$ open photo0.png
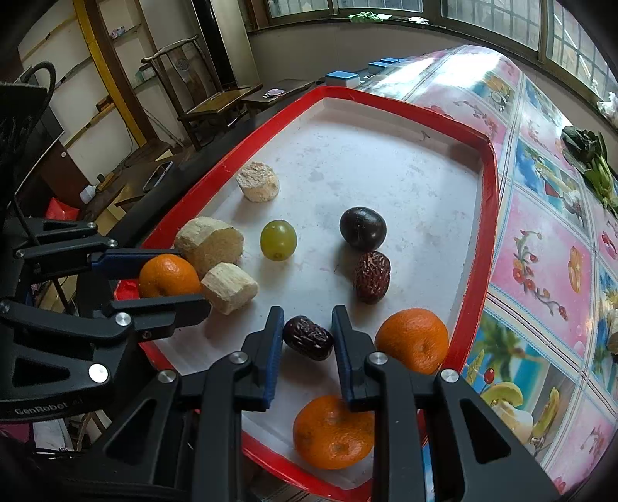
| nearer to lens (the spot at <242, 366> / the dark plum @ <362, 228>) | the spot at <242, 366> |
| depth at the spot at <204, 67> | 115.3 cm |
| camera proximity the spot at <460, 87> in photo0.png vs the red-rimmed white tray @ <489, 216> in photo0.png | the red-rimmed white tray @ <489, 216> in photo0.png |
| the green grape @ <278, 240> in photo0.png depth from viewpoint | 14.0 cm |
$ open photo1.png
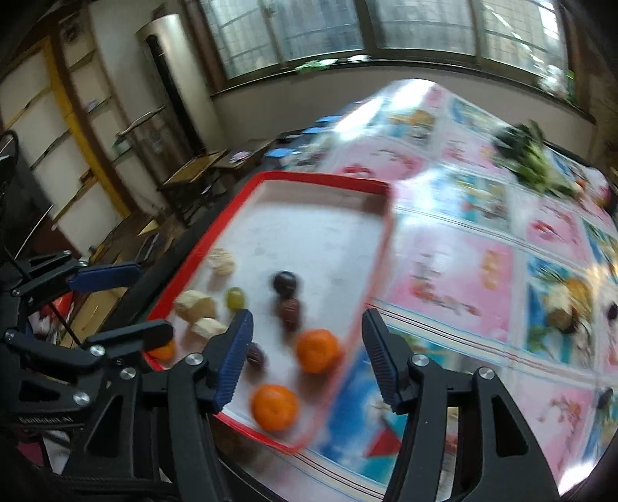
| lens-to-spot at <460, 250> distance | 22.2 cm |
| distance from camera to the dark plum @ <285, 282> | 21.9 cm |
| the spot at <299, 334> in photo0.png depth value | 11.1 cm |
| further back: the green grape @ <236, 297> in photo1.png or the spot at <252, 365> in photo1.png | the green grape @ <236, 297> in photo1.png |
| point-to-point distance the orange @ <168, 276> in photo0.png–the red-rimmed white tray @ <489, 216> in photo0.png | 20.0 cm |
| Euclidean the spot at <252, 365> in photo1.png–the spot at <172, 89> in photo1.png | 191.0 cm |
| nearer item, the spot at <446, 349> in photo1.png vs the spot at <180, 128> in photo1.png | the spot at <446, 349> in photo1.png |
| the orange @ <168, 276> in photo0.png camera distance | 10.4 cm |
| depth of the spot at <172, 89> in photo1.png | 122.0 cm |
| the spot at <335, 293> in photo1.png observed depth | 22.5 cm |
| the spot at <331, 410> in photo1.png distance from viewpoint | 15.6 cm |
